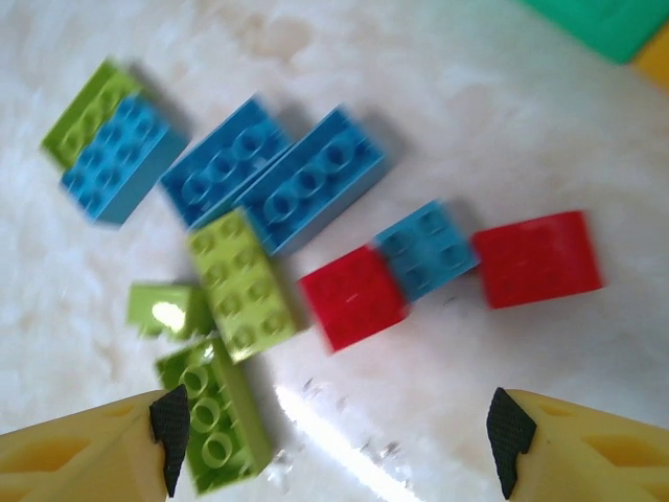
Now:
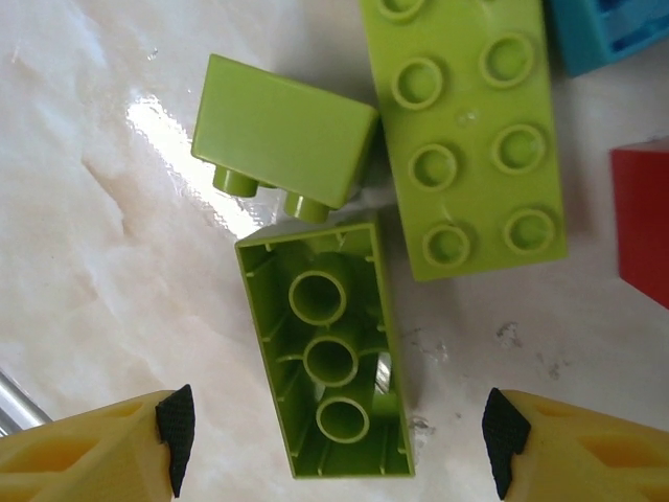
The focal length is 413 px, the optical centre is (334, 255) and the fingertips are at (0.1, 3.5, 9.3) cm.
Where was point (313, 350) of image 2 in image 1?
[196, 411]
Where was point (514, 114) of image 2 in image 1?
[251, 276]
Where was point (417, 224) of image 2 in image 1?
[226, 332]
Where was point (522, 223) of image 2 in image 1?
[267, 322]
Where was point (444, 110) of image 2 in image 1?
[226, 281]
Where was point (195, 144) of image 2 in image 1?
[129, 318]
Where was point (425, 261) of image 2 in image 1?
[235, 349]
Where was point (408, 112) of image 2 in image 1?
[213, 286]
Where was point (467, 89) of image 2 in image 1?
[233, 271]
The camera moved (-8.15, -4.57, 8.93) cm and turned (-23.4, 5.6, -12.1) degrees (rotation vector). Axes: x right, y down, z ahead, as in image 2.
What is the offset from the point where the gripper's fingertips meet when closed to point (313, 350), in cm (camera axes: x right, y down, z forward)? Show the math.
In image 1: (196, 411)
Lens distortion: small
Without the rotation = (196, 411) rotated by (23.4, -5.6, 12.1) degrees = (146, 203)
Disparity in x = 146 − 313 = -167 px
Pixels from centre = 146 − 334 = -188 px
Depth = (focal length × move right − pixels from centre × move ahead) ÷ disparity = (413 × (-8.15) − (-188) × 8.93) ÷ (-167) = (-3365.95 − (-1678.84)) ÷ (-167) = -1687.11 ÷ (-167) = 10.1 cm
Right of the camera = (x − centre x) × depth ÷ focal length = (313 − 334) × 10.1 ÷ 413 = -0.5 cm
Down from the camera = (y − centre y) × depth ÷ focal length = (350 − 255) × 10.1 ÷ 413 = 2.3 cm
From the fingertips = (right, down, depth) − fingertips = (-0.5, 2.3, 10.1) − (0.1, 3.5, 9.3) = (-0.6, -1.2, 0.8) cm
Between the fingers? maybe
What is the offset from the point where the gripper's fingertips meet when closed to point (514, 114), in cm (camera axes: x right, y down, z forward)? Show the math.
In image 1: (251, 276)
Lens distortion: small
Without the rotation = (251, 276) rotated by (23.4, -5.6, 12.1) degrees = (216, 75)
Disparity in x = 216 − 514 = -298 px
Pixels from centre = 216 − 334 = -118 px
Depth = (focal length × move right − pixels from centre × move ahead) ÷ disparity = (413 × (-8.15) − (-118) × 8.93) ÷ (-298) = (-3365.95 − (-1053.74)) ÷ (-298) = -2312.21 ÷ (-298) = 7.8 cm
Right of the camera = (x − centre x) × depth ÷ focal length = (514 − 334) × 7.8 ÷ 413 = 3.4 cm
Down from the camera = (y − centre y) × depth ÷ focal length = (114 − 255) × 7.8 ÷ 413 = -2.7 cm
From the fingertips = (right, down, depth) − fingertips = (3.4, -2.7, 7.8) − (0.1, 3.5, 9.3) = (3.3, -6.2, -1.5) cm
Between the fingers? no
